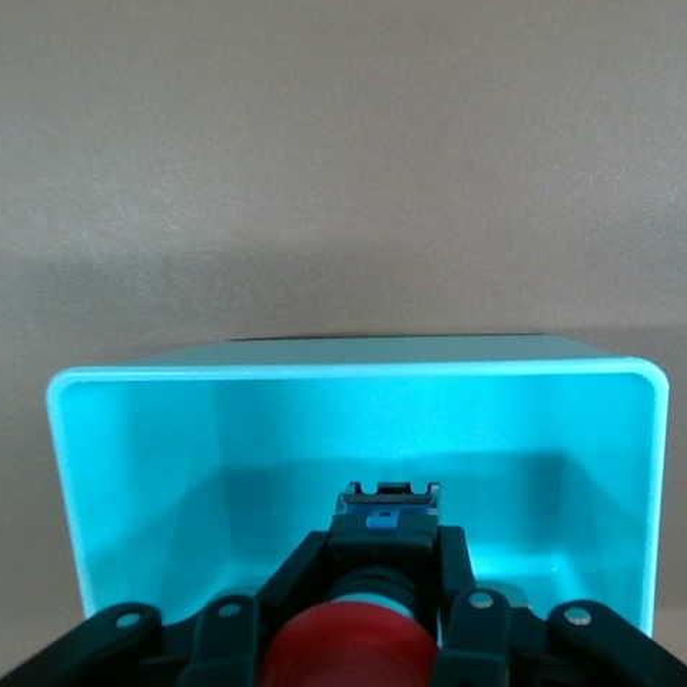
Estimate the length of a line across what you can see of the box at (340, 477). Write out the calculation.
True size ≈ 14.2 cm
Edges: (58, 471), (659, 485)
Size in the image = √((659 − 58)² + (485 − 471)²) = 601 px
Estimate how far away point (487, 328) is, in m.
0.19
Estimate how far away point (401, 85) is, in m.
0.18
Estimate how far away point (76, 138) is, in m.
0.19
